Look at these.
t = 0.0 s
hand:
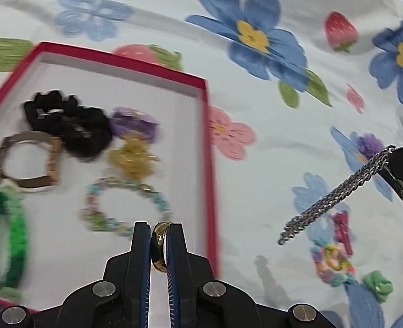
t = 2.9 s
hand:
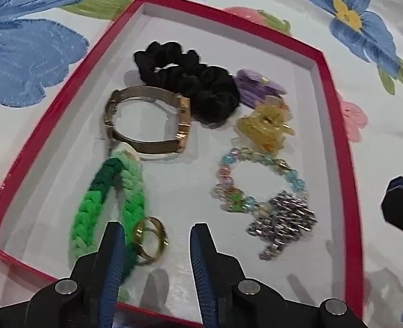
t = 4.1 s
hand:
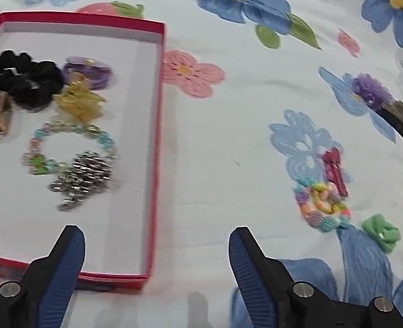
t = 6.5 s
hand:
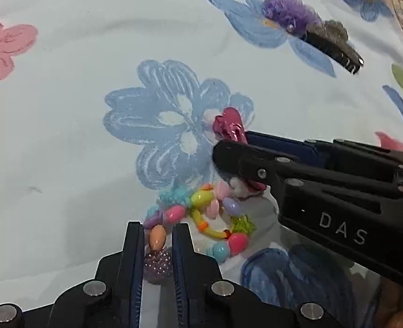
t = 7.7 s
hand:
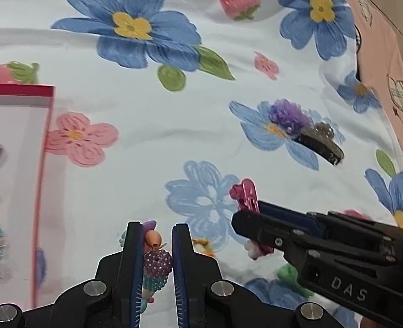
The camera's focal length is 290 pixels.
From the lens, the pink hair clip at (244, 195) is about 8 in away.
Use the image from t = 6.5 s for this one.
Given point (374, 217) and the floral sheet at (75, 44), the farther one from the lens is the floral sheet at (75, 44).
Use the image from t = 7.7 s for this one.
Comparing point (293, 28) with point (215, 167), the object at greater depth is point (293, 28).
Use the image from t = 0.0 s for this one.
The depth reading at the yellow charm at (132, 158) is 9 in.
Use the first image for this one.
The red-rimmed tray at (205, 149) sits 11 in from the camera.
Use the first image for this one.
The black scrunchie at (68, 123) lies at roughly 10 in from the camera.
